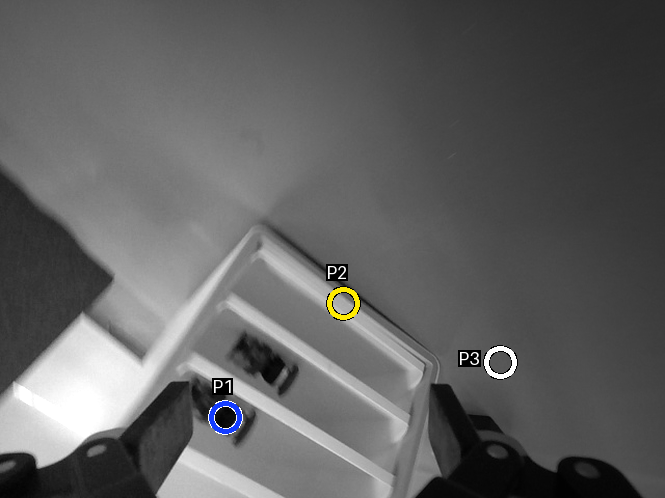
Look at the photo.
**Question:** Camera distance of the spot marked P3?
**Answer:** 45.6 cm.

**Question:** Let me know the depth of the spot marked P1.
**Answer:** 40.4 cm.

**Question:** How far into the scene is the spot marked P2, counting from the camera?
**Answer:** 46.3 cm.

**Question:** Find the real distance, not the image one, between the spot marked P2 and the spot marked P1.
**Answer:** 17.2 cm.

